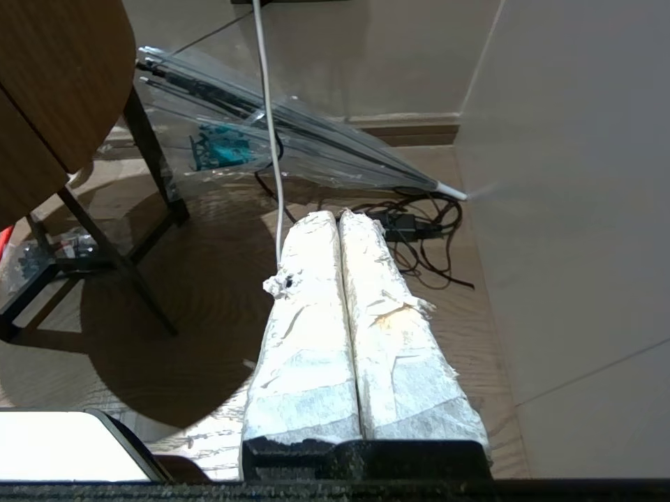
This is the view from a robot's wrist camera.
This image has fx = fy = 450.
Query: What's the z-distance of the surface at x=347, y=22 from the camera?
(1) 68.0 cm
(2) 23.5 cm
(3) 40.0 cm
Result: 1
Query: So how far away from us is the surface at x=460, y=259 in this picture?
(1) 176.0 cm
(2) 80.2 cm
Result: 2
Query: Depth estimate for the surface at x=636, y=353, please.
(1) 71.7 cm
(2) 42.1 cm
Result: 2
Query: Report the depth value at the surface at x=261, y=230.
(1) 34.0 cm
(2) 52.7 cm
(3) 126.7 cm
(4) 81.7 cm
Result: 4
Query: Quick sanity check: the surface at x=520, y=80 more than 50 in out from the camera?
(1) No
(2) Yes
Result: 1
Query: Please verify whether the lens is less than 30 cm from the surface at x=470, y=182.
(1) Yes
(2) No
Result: 2
